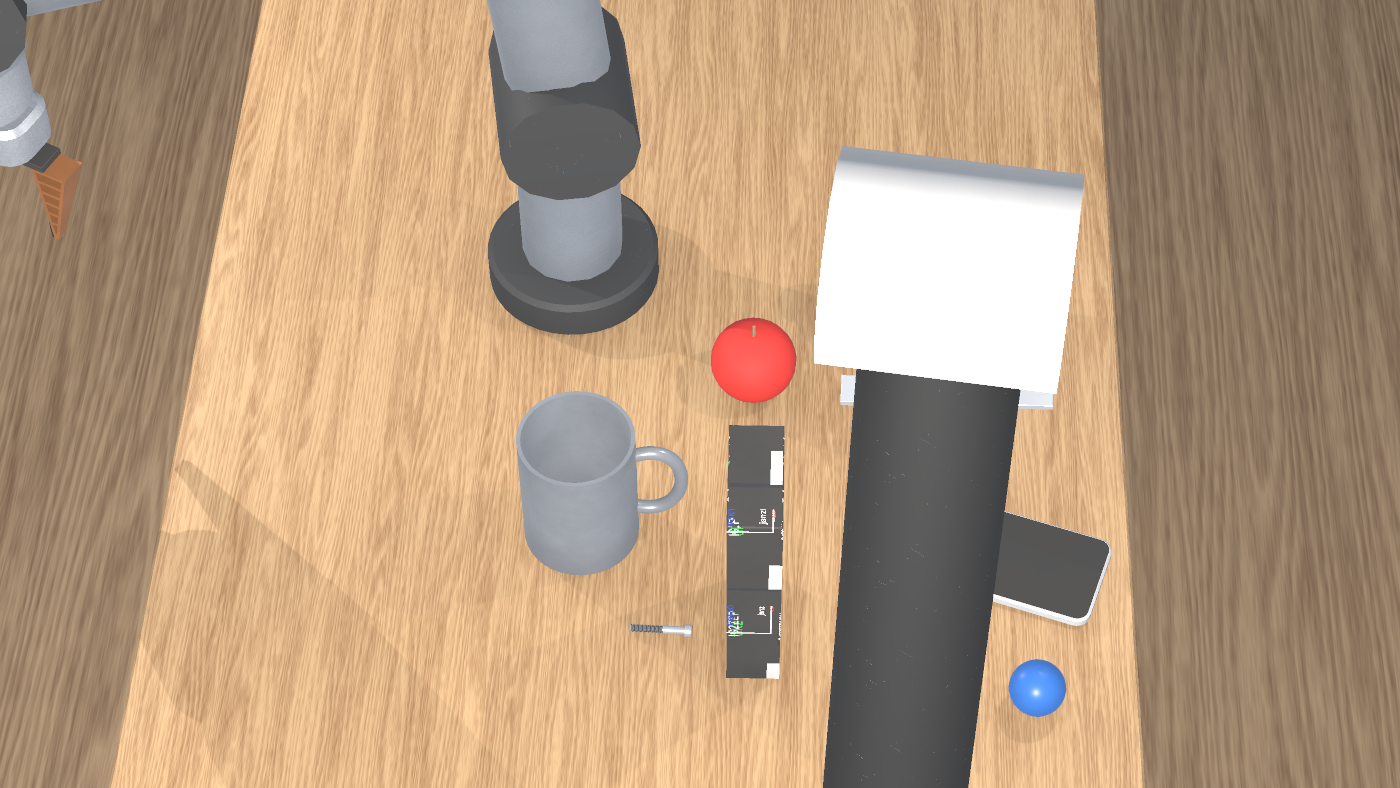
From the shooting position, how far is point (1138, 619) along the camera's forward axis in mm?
2789

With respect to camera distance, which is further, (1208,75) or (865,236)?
(1208,75)

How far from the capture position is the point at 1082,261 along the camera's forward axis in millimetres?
2243

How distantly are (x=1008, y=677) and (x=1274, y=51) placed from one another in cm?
146.5

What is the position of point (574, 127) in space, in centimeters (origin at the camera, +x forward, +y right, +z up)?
(203.0, -9.0, 19.0)

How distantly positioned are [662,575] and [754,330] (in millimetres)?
199

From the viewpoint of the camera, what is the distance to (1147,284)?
120.24 inches

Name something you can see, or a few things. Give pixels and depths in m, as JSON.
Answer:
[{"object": "ball", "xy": [1037, 688], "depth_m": 1.956}, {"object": "bolt", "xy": [664, 629], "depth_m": 2.023}]

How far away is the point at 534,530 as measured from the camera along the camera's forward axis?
204.2 centimetres

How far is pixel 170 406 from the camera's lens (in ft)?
9.713

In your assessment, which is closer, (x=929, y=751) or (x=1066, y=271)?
(x=1066, y=271)

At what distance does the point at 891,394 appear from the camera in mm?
1288

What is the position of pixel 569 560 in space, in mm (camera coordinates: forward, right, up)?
(2047, -94, -120)

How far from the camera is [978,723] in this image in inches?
78.01

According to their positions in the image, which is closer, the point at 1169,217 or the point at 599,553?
the point at 599,553

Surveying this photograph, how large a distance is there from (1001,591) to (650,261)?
38.8 centimetres

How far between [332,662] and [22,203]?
1286 mm

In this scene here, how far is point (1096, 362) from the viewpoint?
2180mm
